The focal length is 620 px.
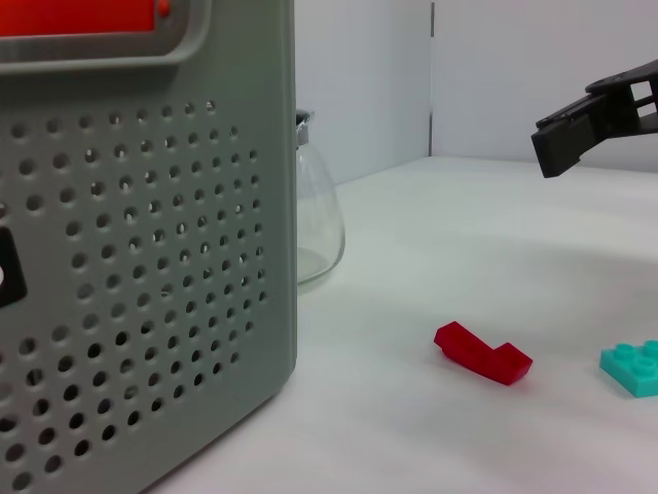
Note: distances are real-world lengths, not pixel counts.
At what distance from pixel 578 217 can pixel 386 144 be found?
31.0 cm

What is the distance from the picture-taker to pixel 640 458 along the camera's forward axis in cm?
25.5

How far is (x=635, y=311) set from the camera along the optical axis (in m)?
0.39

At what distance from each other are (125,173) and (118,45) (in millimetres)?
201

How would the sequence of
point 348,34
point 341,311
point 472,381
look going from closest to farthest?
point 472,381
point 341,311
point 348,34

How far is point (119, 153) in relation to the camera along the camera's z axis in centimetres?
20.0

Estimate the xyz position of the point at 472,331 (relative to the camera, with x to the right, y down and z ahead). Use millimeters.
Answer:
(88, 48, 369)

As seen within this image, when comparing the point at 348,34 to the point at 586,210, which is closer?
the point at 586,210

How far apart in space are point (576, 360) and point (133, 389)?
0.23m

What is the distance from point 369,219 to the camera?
2.002ft

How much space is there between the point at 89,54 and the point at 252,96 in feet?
0.62

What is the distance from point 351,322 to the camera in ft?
1.27

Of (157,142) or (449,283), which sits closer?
(157,142)

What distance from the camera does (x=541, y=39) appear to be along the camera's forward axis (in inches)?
31.50

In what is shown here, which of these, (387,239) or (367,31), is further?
(367,31)

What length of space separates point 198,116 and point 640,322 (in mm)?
290

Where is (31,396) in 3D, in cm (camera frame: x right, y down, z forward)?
(-8.8, 4.4, 19.0)

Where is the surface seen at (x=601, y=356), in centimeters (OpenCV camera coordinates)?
(14.2, 5.4, 32.2)

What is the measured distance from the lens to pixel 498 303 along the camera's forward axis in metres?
0.41

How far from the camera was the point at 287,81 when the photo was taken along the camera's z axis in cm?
26.4

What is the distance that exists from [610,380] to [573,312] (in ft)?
0.27

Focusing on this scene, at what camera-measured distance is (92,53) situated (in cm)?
38.3

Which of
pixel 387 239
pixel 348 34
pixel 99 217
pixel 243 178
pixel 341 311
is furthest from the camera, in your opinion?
pixel 348 34
